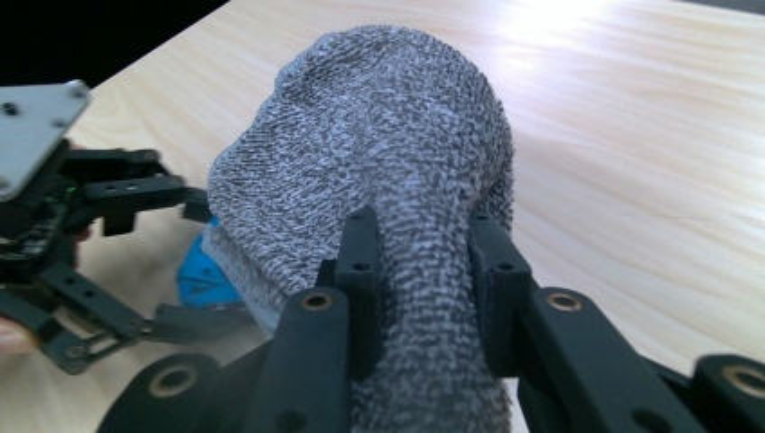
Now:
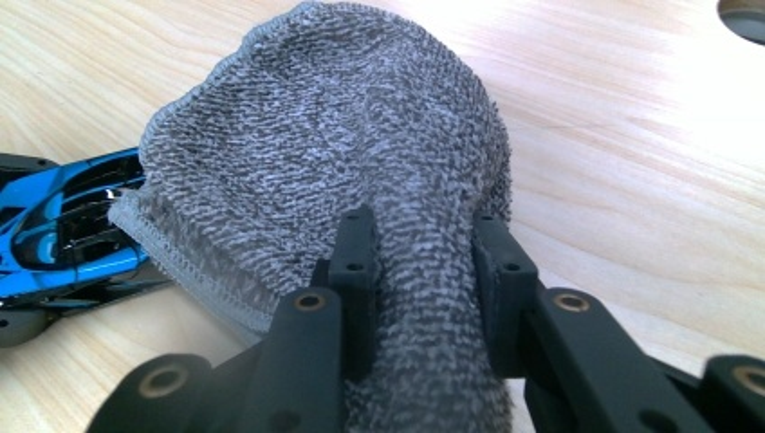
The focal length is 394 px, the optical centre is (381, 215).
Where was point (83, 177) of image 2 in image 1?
moved
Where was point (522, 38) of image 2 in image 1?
[633, 134]
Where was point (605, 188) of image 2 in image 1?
[714, 275]
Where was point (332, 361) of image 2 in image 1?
on the gripper
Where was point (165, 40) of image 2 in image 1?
hidden
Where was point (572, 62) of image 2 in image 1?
[681, 159]
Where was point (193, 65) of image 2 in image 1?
hidden
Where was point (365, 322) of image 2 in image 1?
on the gripper
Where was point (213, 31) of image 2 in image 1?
hidden
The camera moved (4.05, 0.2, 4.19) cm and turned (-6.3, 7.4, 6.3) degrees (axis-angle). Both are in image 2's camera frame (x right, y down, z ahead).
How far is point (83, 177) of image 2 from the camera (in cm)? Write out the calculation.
Match in image 1: it moved, so can't triangulate
Estimated depth ≈ 16.9 cm
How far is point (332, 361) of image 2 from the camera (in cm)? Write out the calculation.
Match in image 1: it moves with the camera, so can't triangulate
Estimated depth ≈ 5.5 cm
